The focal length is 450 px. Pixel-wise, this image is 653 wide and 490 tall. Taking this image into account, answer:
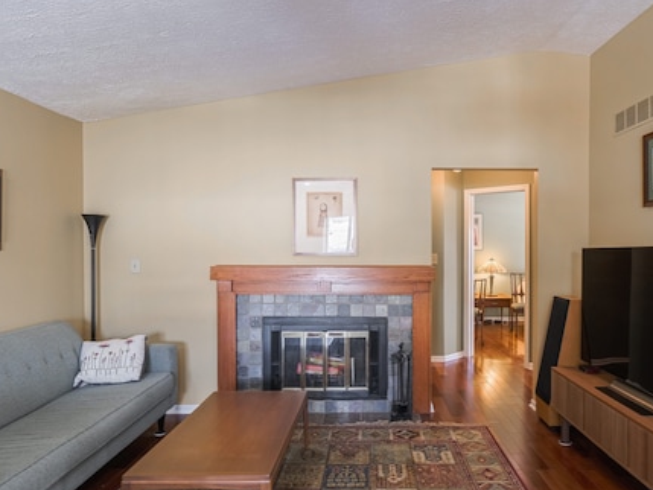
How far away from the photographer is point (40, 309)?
3.47m

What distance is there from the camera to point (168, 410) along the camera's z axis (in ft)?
11.5

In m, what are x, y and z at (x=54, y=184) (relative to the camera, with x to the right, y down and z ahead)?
(-1.96, -0.43, 3.66)

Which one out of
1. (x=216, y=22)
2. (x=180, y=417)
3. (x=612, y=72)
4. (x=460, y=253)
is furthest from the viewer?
(x=460, y=253)

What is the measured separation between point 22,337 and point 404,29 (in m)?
3.06

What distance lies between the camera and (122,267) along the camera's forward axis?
3985 millimetres

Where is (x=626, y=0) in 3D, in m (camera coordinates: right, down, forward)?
(1.87, -1.52, 2.65)

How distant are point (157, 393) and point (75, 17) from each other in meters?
2.25

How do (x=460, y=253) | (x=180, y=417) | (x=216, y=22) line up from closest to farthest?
(x=216, y=22) < (x=180, y=417) < (x=460, y=253)

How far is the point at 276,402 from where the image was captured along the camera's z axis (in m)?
2.78

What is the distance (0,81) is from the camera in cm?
307

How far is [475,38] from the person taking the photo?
10.5 ft

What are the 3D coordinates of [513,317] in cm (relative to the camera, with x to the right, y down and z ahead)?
(315, 121, 717)

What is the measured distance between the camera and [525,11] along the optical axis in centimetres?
281

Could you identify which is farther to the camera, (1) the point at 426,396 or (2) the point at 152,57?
(1) the point at 426,396

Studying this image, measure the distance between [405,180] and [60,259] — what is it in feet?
8.90

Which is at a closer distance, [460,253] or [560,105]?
[560,105]

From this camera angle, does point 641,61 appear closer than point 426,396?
Yes

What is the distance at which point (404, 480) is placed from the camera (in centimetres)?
253

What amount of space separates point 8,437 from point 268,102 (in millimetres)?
2794

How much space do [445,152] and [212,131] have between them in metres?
1.92

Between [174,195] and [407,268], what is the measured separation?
2.00 meters

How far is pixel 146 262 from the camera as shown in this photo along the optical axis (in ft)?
13.0
